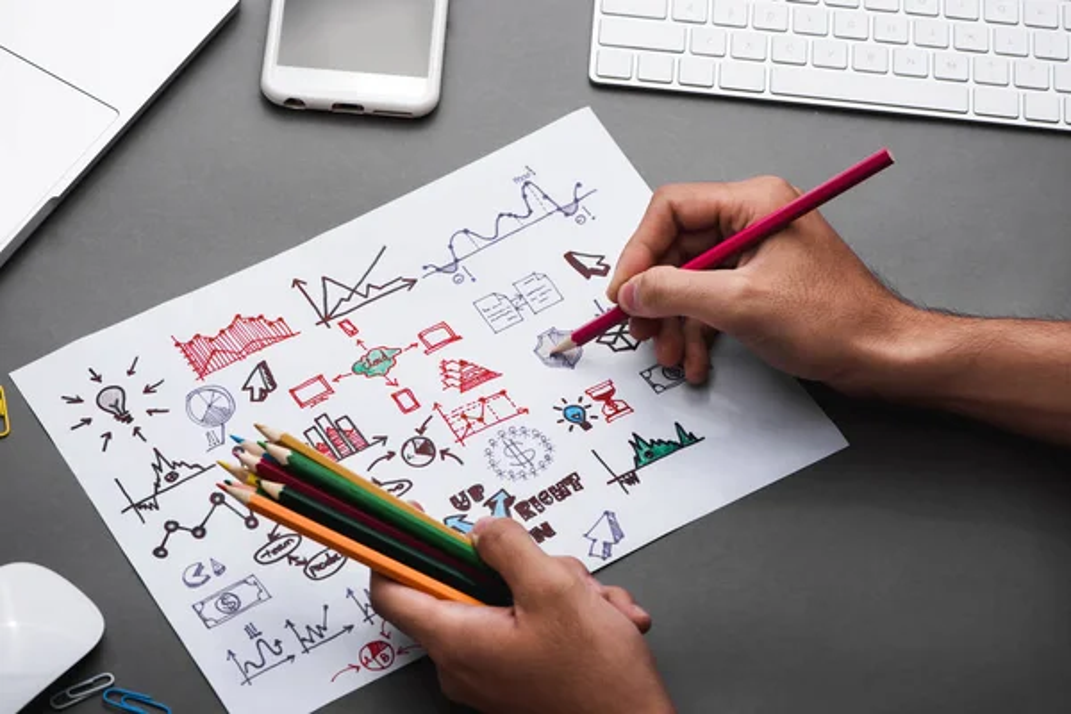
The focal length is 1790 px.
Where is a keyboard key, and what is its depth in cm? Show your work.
Pixel: (868, 90)
Edge pixels: (770, 79), (968, 100)
Span in the image = √((968 − 770)² + (100 − 79)²) = 199 px
Real span ≈ 9.5 cm
Depth = focal length × real span / span in the image = 1790 × 9.5 / 199 = 85.5 cm
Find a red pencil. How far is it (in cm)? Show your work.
Pixel: (747, 238)
Edge pixels: (550, 352), (889, 156)
Span in the image = √((889 − 550)² + (352 − 156)²) = 392 px
Real span ≈ 17.2 cm
Depth = focal length × real span / span in the image = 1790 × 17.2 / 392 = 78.5 cm
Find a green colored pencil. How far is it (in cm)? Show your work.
Pixel: (379, 541)
Edge pixels: (259, 484), (506, 604)
Span in the image = √((506 − 259)² + (604 − 484)²) = 275 px
Real span ≈ 11.1 cm
Depth = focal length × real span / span in the image = 1790 × 11.1 / 275 = 72.3 cm
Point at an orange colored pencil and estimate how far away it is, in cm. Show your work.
Pixel: (347, 545)
Edge pixels: (218, 484), (482, 604)
Span in the image = √((482 − 218)² + (604 − 484)²) = 290 px
Real span ≈ 11.6 cm
Depth = focal length × real span / span in the image = 1790 × 11.6 / 290 = 71.6 cm
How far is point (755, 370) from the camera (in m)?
0.819
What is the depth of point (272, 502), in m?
0.709
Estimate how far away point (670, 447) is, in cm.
80.0
